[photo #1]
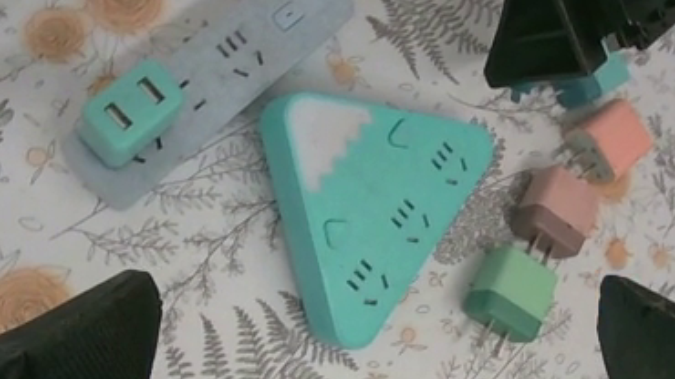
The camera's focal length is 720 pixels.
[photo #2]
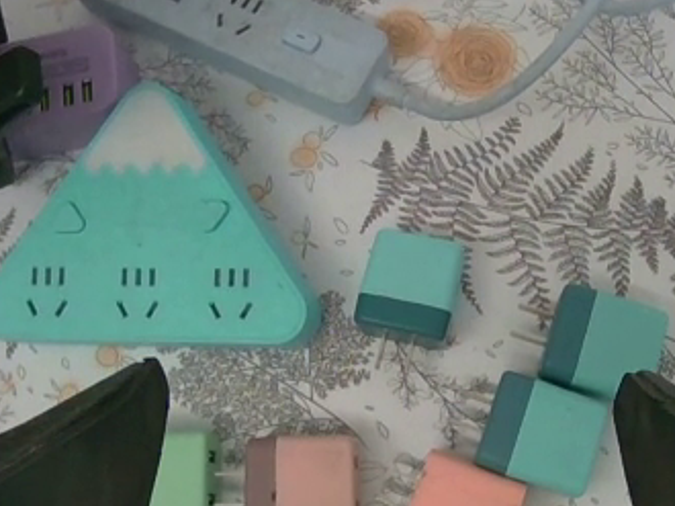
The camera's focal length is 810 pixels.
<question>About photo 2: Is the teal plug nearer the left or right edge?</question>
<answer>right</answer>
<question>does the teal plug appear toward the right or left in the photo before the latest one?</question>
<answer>left</answer>
